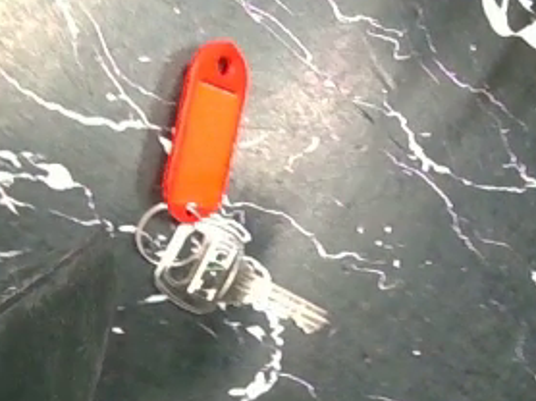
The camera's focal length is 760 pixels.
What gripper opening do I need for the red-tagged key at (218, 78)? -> About 17 mm
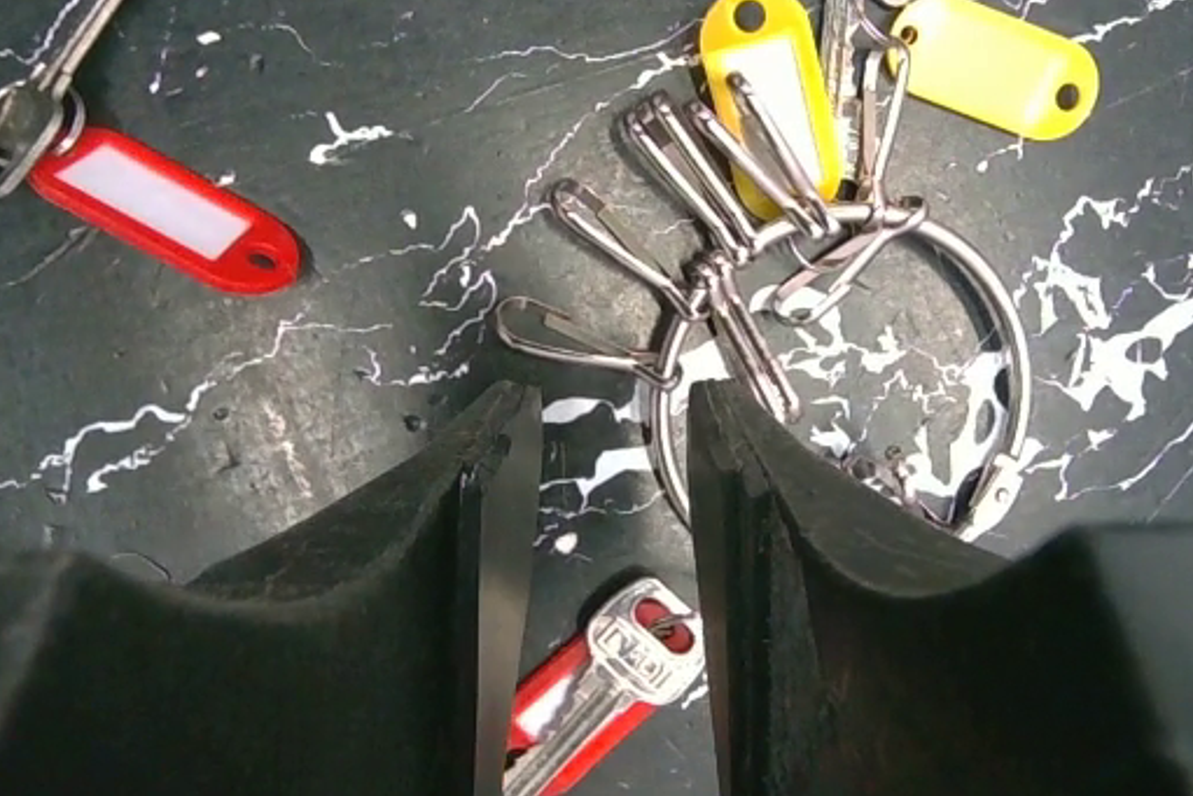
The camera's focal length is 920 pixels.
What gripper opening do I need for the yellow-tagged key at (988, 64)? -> About 22 mm
